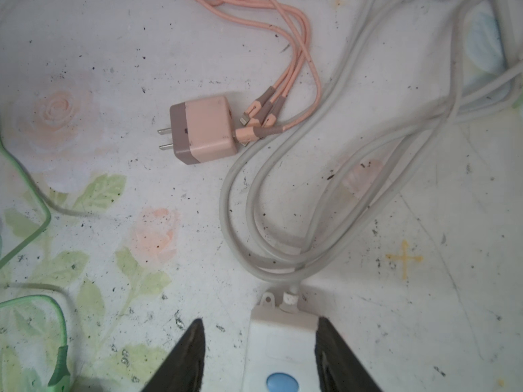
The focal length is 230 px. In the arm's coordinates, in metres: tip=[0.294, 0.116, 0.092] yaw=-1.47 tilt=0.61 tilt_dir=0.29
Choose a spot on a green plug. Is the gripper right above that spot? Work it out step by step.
Green plug: at (60, 378)
Where the gripper would land: (271, 284)
Error right in the image: about -0.159 m
Error up in the image: about -0.064 m
Image right, in the arm's axes = (cos(yaw), sin(yaw)) = (cos(-1.47), sin(-1.47)) = (0.101, -0.995)
Image up, in the arm's axes = (-sin(yaw), cos(yaw)) = (0.995, 0.101)
Move = error right * image right + error up * image up = -0.159 * (0.101, -0.995) + (-0.064) * (0.995, 0.101) = (-0.080, 0.152) m
Target = tip + move = (0.294, 0.116) + (-0.080, 0.152) = (0.214, 0.268) m
Length of the move = sqrt((-0.080)^2 + 0.152^2) = 0.172 m
Lined up (within 0.02 m)? 0.172 >= 0.02, so no
